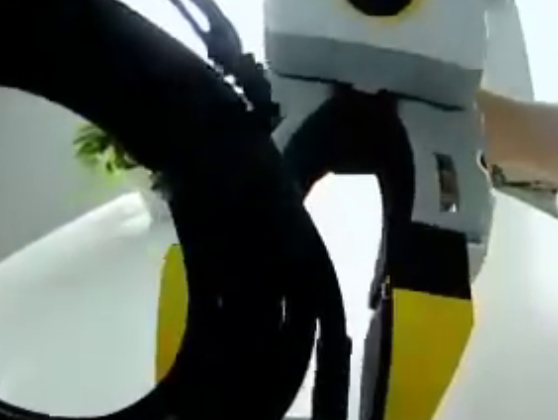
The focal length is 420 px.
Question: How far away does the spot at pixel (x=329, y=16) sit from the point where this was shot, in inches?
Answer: The depth is 5.1 inches.

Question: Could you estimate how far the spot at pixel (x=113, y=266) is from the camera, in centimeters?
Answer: The camera is 59.3 centimeters from the spot at pixel (x=113, y=266).

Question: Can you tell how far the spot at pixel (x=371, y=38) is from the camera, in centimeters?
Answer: It's roughly 13.1 centimeters from the lens.

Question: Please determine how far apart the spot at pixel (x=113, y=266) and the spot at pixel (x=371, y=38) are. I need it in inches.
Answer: Roughly 21.9 inches.

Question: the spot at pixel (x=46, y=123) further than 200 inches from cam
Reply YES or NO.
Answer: NO

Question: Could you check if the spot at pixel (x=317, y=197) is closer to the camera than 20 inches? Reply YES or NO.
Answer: NO

